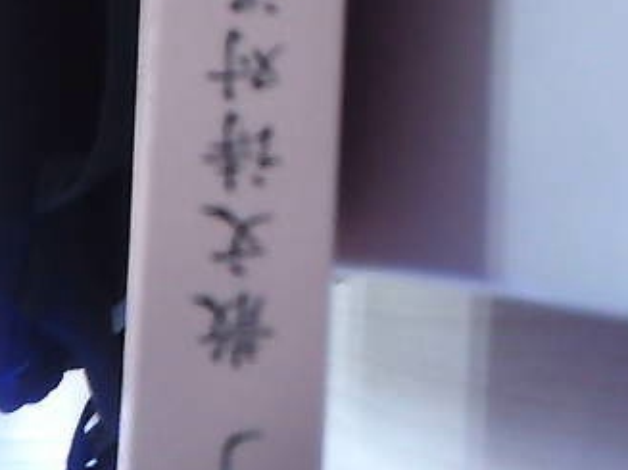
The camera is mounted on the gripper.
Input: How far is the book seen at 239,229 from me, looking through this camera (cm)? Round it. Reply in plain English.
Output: I'd say 7 centimeters.
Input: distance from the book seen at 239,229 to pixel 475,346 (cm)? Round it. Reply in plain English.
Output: They're about 15 centimeters apart.
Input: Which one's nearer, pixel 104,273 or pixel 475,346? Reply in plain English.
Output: That would be pixel 475,346.
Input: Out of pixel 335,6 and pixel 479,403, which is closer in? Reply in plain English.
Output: Pixel 335,6 is closer.
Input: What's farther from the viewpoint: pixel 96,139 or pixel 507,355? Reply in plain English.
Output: Pixel 96,139 lies farther out.
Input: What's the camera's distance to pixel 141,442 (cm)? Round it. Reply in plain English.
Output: Roughly 7 centimeters from the viewpoint.
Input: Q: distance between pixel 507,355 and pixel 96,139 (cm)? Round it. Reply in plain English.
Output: About 20 centimeters, straight-line.
